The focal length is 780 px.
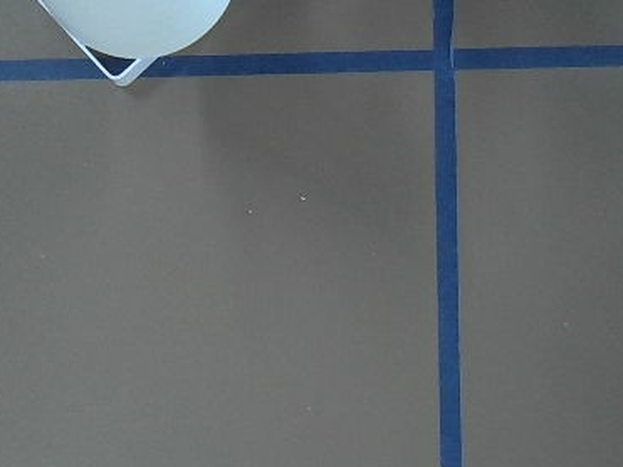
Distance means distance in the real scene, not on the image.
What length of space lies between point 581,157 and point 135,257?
0.740ft

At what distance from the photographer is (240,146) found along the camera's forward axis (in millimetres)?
394

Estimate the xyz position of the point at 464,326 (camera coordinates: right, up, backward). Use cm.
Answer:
(7.4, -4.5, -38.0)

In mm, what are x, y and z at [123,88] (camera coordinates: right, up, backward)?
(-93, 72, -388)

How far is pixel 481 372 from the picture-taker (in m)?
0.378

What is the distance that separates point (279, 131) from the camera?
15.45 inches

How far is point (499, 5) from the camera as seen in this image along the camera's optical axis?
39.6 cm

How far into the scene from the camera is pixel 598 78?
394 mm

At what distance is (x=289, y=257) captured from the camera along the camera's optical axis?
0.386 meters

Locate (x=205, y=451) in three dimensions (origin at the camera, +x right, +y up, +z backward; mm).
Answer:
(-52, -106, -374)

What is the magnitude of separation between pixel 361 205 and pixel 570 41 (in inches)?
5.17

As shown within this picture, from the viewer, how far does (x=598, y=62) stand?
39.4cm

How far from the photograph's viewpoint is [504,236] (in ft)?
1.270

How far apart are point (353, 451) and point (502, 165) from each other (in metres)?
0.158

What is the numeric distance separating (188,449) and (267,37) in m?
0.204

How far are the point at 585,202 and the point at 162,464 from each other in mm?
243

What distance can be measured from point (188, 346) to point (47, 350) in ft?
0.229

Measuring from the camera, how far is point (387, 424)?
376 mm
